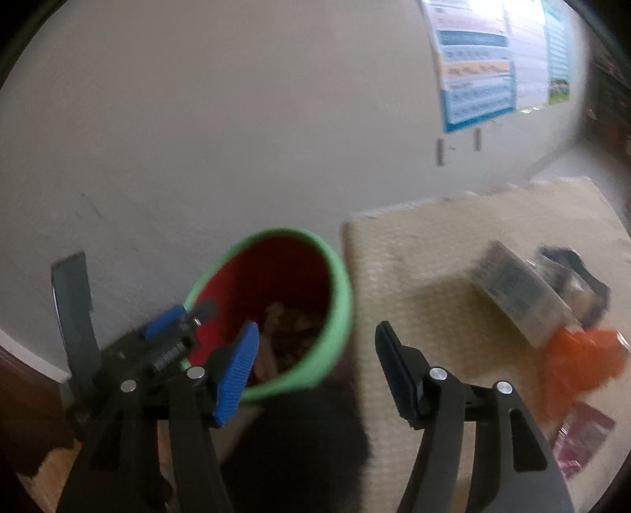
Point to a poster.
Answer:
[477, 63]

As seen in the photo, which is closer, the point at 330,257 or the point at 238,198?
the point at 330,257

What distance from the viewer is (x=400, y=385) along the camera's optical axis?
0.253 feet

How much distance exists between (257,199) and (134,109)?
1.015 ft

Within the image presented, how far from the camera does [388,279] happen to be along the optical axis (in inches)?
10.72

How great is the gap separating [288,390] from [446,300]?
0.187 m

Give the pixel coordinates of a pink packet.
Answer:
(584, 434)

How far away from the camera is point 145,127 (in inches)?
11.07

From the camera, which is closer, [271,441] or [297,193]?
[271,441]

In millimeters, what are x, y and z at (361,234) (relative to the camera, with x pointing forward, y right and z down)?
(322, 63, -42)

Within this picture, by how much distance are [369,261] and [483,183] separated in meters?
0.727

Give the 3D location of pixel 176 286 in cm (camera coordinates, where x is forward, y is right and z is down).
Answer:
(54.7, -35.7, 5.3)

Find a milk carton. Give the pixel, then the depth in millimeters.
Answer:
(517,292), 166 millimeters

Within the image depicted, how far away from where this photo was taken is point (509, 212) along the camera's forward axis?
25.8 centimetres

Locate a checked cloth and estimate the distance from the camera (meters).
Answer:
(426, 245), 0.280 meters

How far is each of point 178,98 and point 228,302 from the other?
1.191 ft

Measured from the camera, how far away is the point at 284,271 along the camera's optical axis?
392 millimetres

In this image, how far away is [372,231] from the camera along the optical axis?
1.049 feet

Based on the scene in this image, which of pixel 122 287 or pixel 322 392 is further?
pixel 122 287

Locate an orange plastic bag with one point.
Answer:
(584, 355)

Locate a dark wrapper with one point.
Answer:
(572, 264)

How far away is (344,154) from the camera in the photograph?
46.6 centimetres

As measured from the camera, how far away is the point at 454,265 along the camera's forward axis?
25.2 centimetres
